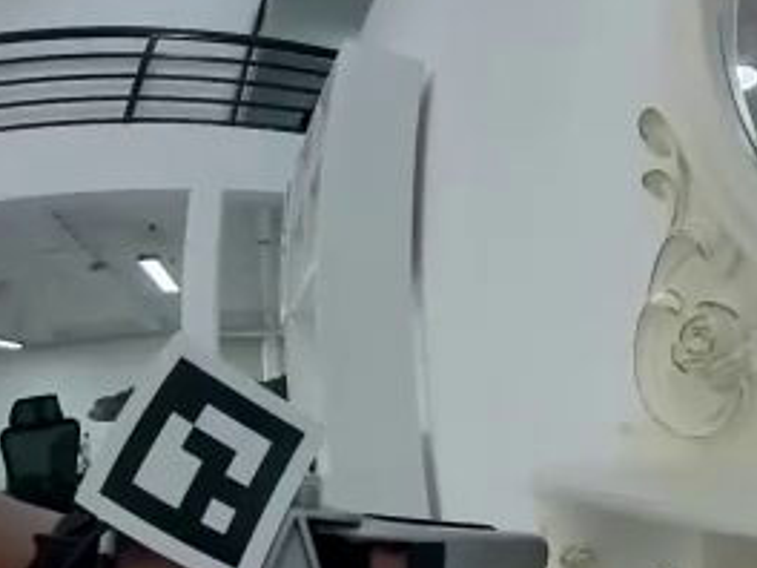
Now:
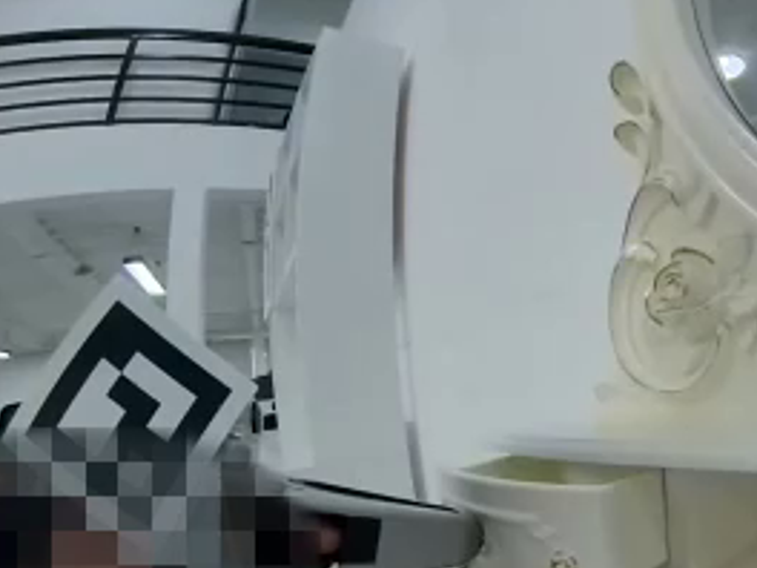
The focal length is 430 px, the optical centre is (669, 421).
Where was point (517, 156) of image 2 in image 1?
[540, 182]
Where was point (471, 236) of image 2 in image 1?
[492, 257]
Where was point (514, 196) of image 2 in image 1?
[537, 222]
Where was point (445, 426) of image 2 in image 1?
[461, 442]
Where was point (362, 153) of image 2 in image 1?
[383, 166]
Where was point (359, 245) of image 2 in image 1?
[379, 258]
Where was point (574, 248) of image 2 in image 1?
[597, 279]
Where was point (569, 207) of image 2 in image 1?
[592, 238]
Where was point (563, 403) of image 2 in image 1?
[582, 428]
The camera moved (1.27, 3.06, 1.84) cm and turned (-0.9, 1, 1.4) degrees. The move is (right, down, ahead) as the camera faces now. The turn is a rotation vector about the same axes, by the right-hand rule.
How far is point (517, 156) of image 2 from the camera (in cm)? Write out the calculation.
Match in image 1: (540, 182)
Lens distortion: too large to triangulate
Estimated depth ≈ 61.4 cm
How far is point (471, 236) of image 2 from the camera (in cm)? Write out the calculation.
Match in image 1: (492, 257)
Lens distortion: too large to triangulate
Estimated depth ≈ 73.4 cm
